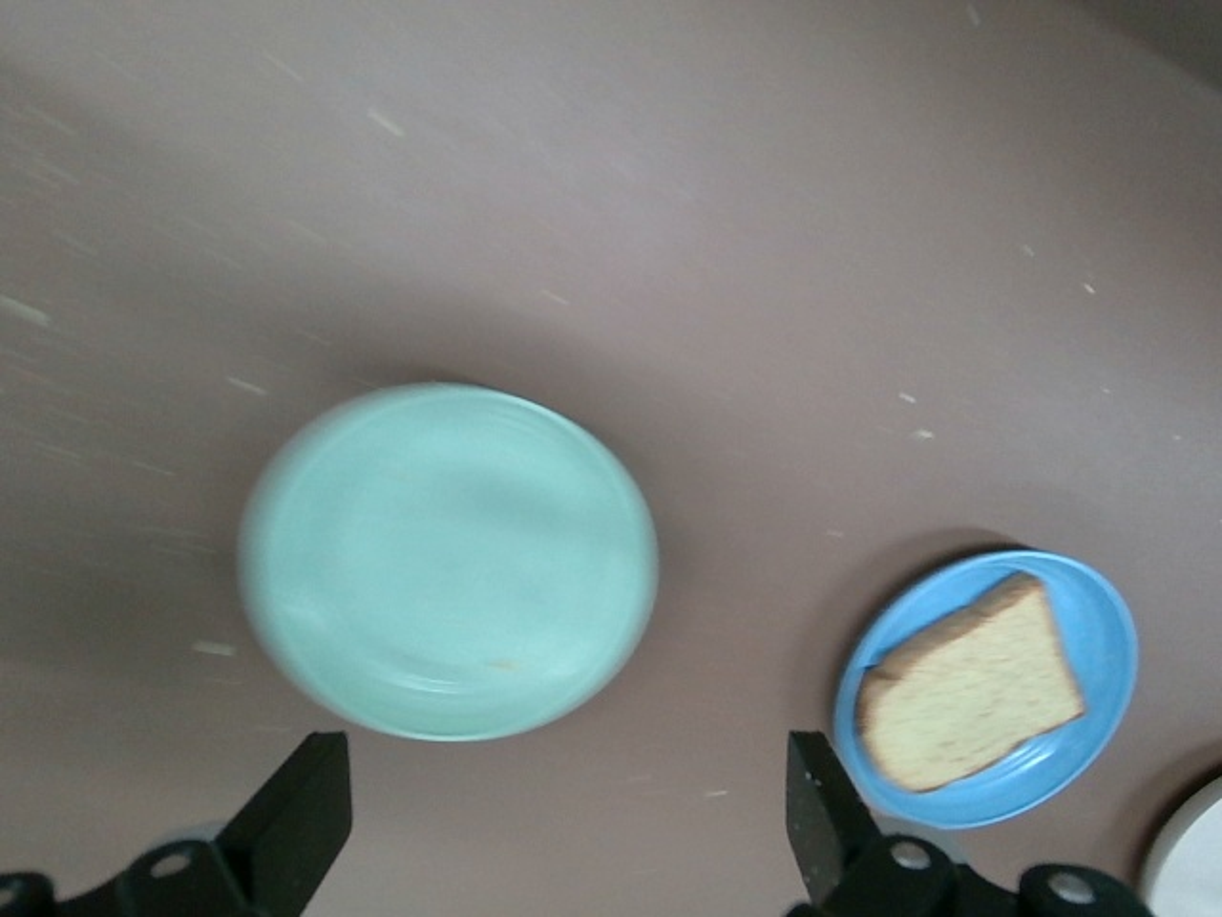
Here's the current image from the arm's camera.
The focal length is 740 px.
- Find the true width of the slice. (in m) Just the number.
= 0.14
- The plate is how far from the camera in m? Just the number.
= 0.47
